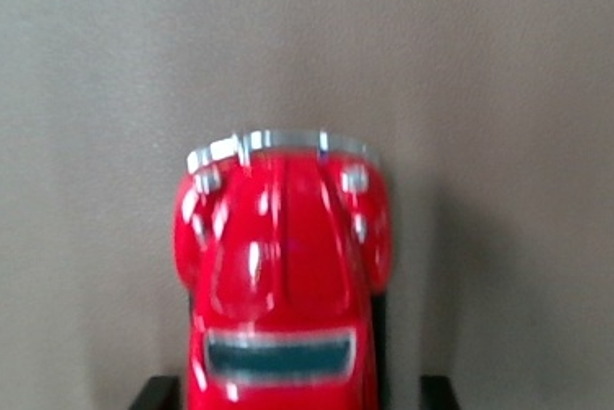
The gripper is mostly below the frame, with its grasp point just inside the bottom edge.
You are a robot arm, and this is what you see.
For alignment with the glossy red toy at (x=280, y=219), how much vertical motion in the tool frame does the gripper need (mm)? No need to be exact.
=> up: 55
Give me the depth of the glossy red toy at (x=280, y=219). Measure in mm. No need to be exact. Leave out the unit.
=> 126
